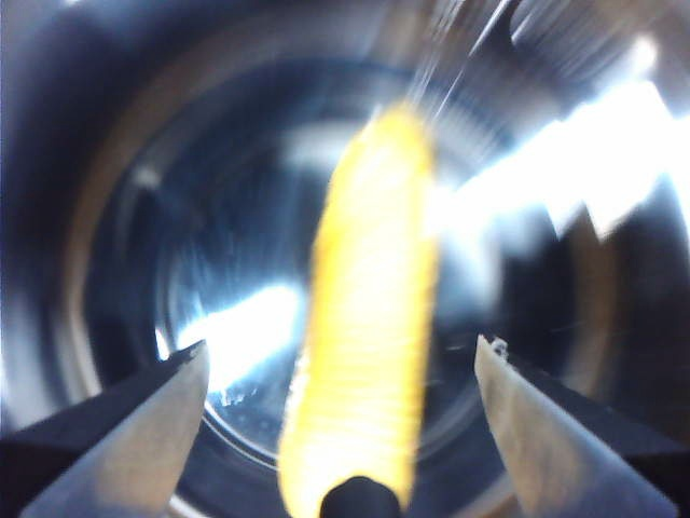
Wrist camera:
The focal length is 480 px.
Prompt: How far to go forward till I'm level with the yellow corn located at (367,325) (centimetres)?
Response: 1.2 centimetres ahead.

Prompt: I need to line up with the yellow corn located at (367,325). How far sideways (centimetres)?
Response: It comes to 0.4 centimetres right.

